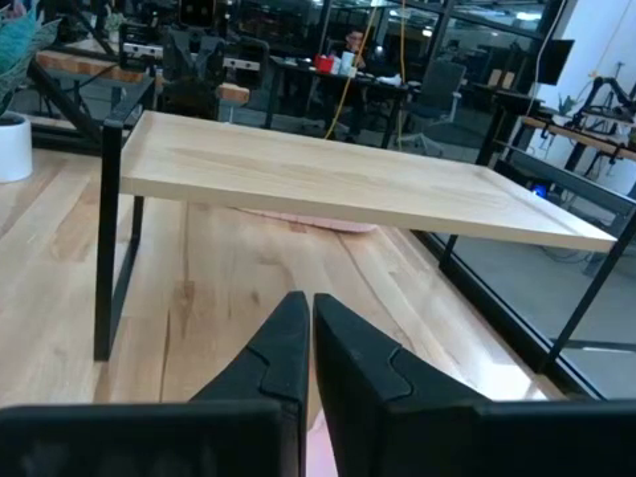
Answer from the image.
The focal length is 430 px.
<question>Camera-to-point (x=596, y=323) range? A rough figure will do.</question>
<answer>~2.55 metres</answer>
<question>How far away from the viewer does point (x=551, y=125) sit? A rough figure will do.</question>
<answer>~3.56 metres</answer>
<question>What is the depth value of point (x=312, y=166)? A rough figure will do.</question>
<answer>~0.38 metres</answer>
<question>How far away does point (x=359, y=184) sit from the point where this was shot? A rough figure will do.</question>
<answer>~0.36 metres</answer>
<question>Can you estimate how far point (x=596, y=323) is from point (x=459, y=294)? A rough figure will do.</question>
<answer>~2.47 metres</answer>
